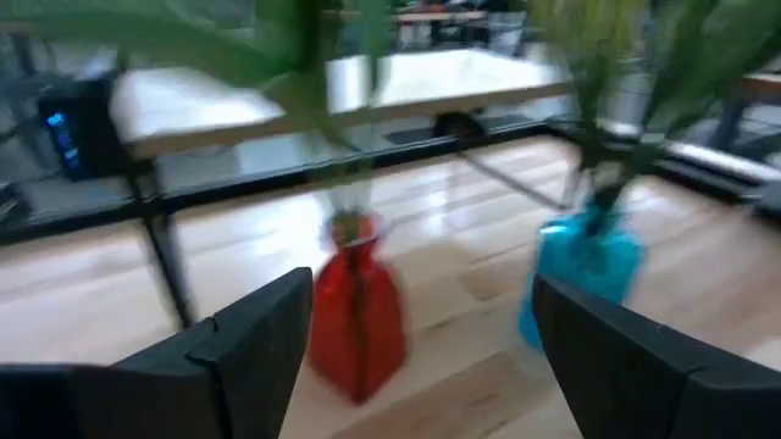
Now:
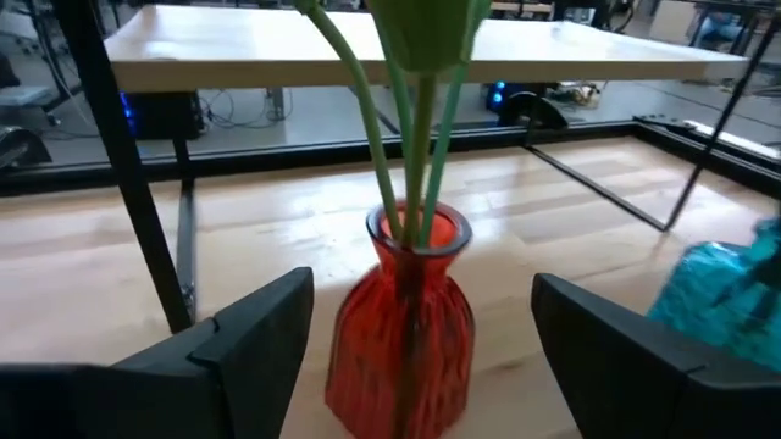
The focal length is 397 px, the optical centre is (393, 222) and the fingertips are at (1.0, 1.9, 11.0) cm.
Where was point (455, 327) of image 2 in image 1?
[385, 295]
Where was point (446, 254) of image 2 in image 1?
[369, 242]
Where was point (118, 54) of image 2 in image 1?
[128, 133]
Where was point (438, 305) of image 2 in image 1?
[372, 280]
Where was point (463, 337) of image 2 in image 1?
[393, 302]
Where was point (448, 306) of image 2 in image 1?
[378, 280]
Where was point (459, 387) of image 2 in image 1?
[398, 336]
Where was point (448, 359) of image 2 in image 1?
[386, 315]
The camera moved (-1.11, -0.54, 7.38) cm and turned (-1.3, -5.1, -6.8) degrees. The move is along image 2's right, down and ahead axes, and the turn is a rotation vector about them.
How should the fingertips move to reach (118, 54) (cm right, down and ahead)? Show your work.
Match in image 1: (128, 133)
Lens distortion: small
Without the rotation = (128, 133) rotated by (1.3, 5.1, 6.8) degrees = (187, 101)
Disparity in x = 187 - 118 = 69 px
Pixels from centre = 187 - 393 = -206 px
Depth = (focal length * move right - pixels from centre * move ahead) / disparity = (397 * (-1.11) - (-206) * 7.38) / 69 = (-440.67 - (-1520.28)) / 69 = 1079.61 / 69 = 15.6 cm
Right of the camera: about -10.9 cm
Down from the camera: about -6.8 cm
Offset = (right, down, depth) - fingertips = (-10.9, -6.8, 15.6) - (1.0, 1.9, 11.0) = (-11.9, -8.7, 4.6) cm
Between the fingers? no
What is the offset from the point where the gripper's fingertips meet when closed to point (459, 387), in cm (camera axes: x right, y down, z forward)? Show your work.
Match in image 1: (398, 336)
Lens distortion: small
Without the rotation = (398, 336) rotated by (1.3, 5.1, 6.8) degrees = (420, 329)
Disparity in y = 329 - 387 = -58 px
Pixels from centre = 329 - 222 = 107 px
Depth = (focal length * move down - pixels from centre * move ahead) / disparity = (397 * (-0.54) - 107 * 7.38) / (-58) = (-214.38 - 789.66) / (-58) = -1004.04 / (-58) = 17.3 cm
Right of the camera = (x - centre x) * depth / focal length = (459 - 393) * 17.3 / 397 = 2.9 cm
Down from the camera = (y - centre y) * depth / focal length = (387 - 222) * 17.3 / 397 = 7.2 cm
Offset = (right, down, depth) - fingertips = (2.9, 7.2, 17.3) - (1.0, 1.9, 11.0) = (1.9, 5.3, 6.3) cm
Between the fingers? no
